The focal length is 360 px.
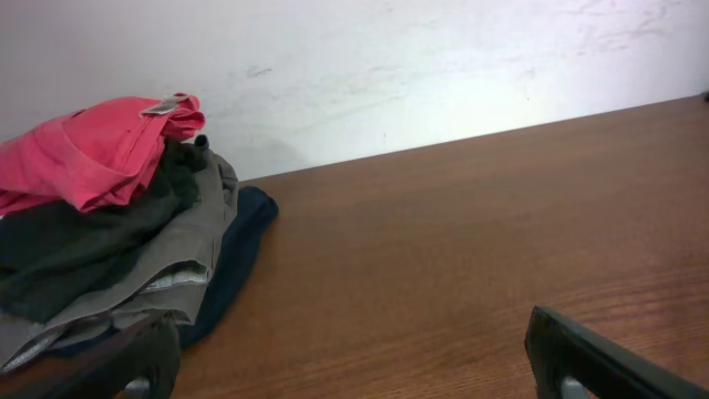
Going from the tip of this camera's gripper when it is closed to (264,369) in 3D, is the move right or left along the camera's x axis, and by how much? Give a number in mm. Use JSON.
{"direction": "left", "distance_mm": 72}

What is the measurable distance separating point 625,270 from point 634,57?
500 mm

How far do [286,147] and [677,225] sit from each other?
0.522m

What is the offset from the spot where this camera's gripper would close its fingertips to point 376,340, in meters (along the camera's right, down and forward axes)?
(0.018, 0.082, 0.202)

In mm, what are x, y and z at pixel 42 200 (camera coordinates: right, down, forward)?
(-281, 0, 319)

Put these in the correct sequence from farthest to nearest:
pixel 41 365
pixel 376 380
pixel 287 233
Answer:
1. pixel 287 233
2. pixel 41 365
3. pixel 376 380

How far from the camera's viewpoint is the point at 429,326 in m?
0.302

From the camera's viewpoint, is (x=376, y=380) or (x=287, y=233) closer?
(x=376, y=380)

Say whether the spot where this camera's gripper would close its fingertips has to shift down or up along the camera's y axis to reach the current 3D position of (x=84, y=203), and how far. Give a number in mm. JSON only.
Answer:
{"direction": "up", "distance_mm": 31}

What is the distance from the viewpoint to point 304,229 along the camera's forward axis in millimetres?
455

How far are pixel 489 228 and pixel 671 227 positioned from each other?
0.592 ft

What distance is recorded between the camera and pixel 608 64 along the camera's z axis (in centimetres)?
62.6

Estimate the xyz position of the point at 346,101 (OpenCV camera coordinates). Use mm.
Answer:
(-15, -161, 585)

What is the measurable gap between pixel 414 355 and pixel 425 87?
44.5cm

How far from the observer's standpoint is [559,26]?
0.580 metres

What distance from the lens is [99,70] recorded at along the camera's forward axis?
0.508m

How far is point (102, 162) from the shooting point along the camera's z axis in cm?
29.8

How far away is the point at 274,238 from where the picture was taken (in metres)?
0.449

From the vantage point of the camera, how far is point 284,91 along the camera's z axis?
563 mm

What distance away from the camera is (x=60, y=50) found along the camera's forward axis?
48.9 cm

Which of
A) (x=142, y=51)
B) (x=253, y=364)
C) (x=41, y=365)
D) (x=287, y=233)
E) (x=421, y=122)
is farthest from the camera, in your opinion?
(x=421, y=122)

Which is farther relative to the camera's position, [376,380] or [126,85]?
[126,85]

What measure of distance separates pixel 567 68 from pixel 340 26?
1.313ft

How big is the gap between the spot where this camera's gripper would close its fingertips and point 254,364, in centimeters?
23.5

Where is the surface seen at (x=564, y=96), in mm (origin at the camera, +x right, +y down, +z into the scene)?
(375, -186, 642)

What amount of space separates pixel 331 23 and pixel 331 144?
18.7 centimetres

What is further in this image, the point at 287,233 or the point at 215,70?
the point at 215,70
